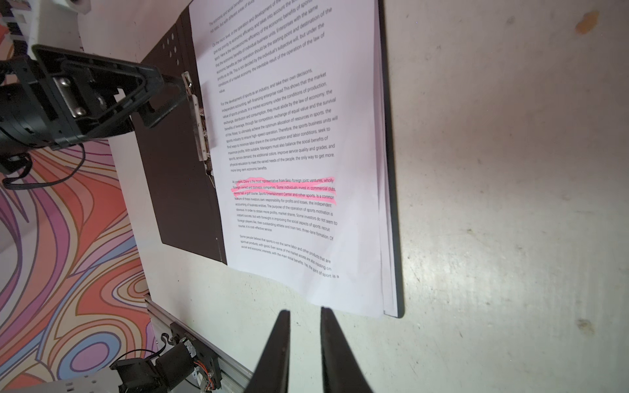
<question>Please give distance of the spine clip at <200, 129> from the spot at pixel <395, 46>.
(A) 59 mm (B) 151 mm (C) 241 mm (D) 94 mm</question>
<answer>(C) 241 mm</answer>
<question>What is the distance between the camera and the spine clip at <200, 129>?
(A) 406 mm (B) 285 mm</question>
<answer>(B) 285 mm</answer>
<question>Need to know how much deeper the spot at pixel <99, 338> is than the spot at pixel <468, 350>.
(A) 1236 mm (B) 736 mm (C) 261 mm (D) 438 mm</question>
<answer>(D) 438 mm</answer>
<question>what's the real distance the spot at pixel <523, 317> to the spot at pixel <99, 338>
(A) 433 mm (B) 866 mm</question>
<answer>(B) 866 mm</answer>
